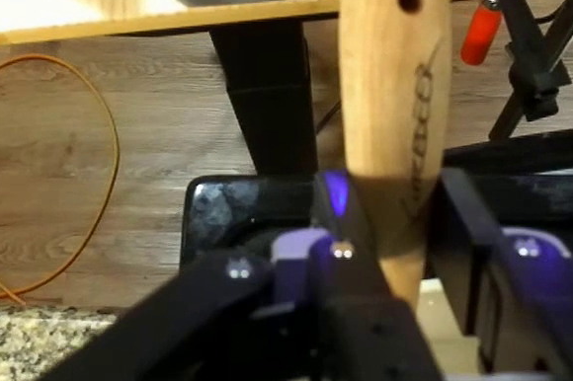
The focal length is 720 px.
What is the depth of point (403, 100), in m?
0.15
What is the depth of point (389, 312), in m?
0.10
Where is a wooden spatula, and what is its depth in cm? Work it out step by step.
Pixel: (396, 10)
Endpoints: (341, 93), (450, 93)
Apparent size = 450 − 341 = 109 px
Physical size ≈ 2.3 cm
Depth = focal length × physical size ÷ apparent size = 720 × 2.3 ÷ 109 = 15.2 cm
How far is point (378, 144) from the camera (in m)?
0.16
